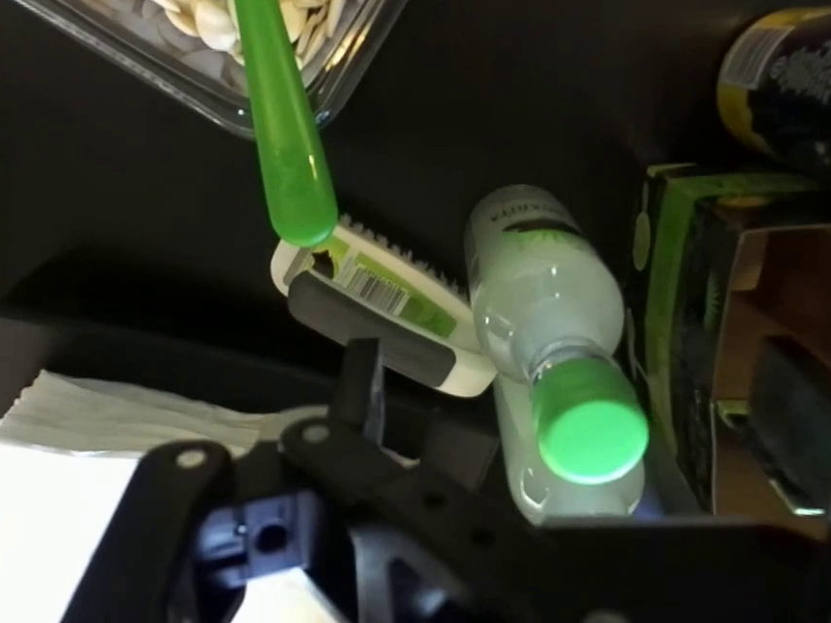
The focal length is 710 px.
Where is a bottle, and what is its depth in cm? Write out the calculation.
Location: (543, 287)
Edges: (483, 349), (622, 321)
Span in the image = sqrt((622 - 483)^2 + (349 - 321)^2) = 142 px
Actual span: about 4.3 cm
Distance from the camera = focal length * actual span / span in the image = 710 * 4.3 / 142 = 21.5 cm
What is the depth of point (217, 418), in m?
0.300
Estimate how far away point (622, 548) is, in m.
0.091
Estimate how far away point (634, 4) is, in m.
0.284
